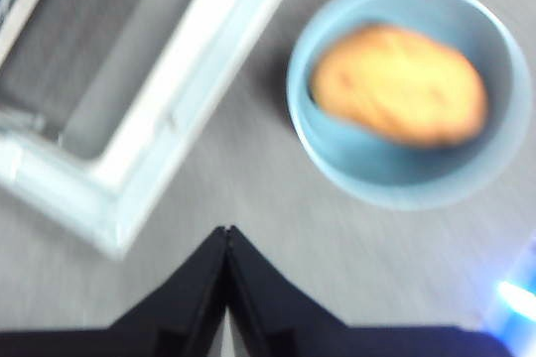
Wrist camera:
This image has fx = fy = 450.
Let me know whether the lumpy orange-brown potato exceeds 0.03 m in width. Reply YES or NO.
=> YES
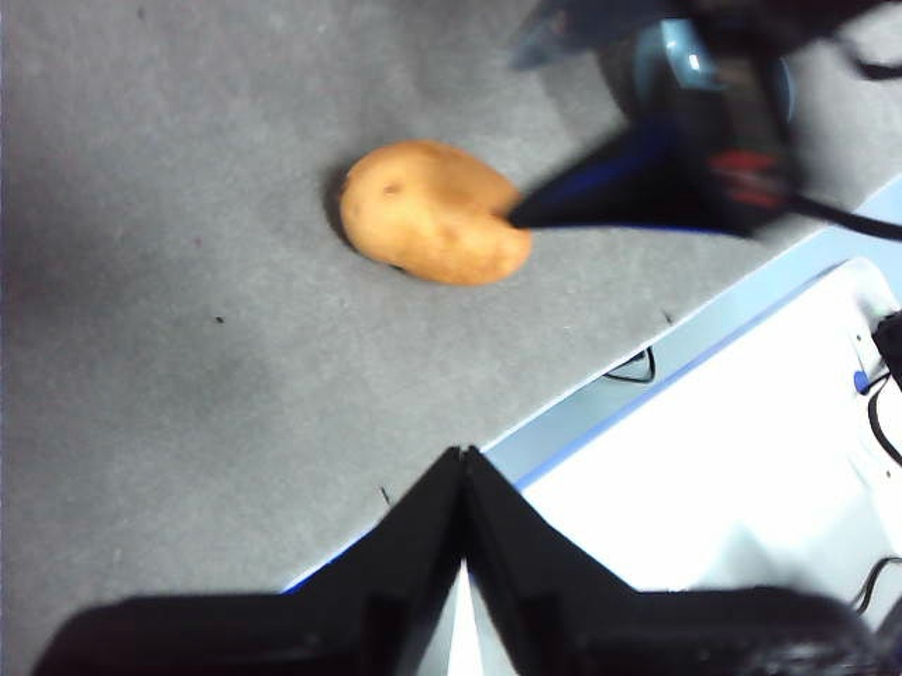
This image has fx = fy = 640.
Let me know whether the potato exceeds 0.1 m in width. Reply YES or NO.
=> NO
